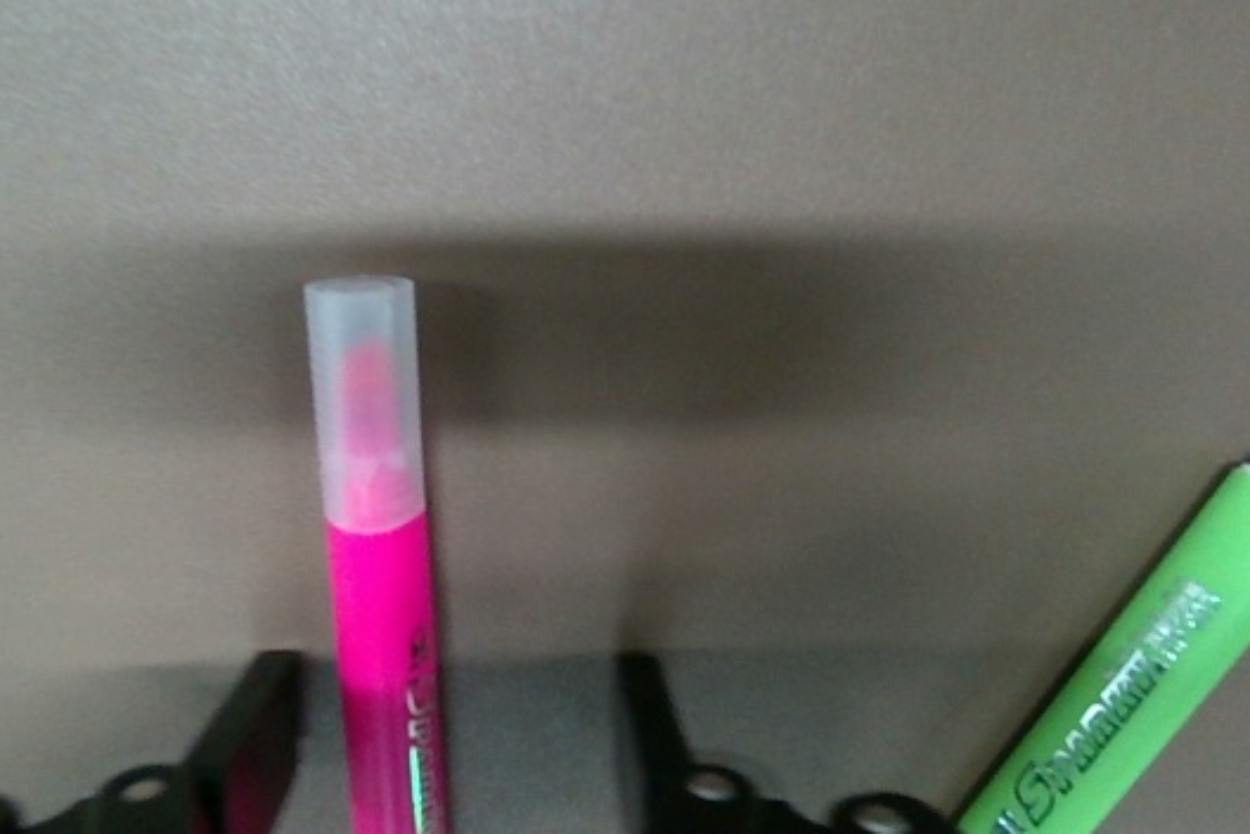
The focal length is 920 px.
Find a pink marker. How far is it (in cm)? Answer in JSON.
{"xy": [361, 323], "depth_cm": 12.9}
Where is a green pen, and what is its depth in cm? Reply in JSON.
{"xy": [1194, 617], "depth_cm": 14.2}
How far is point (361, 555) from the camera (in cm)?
13.6
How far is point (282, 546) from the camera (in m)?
0.147
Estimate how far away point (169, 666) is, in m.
0.152
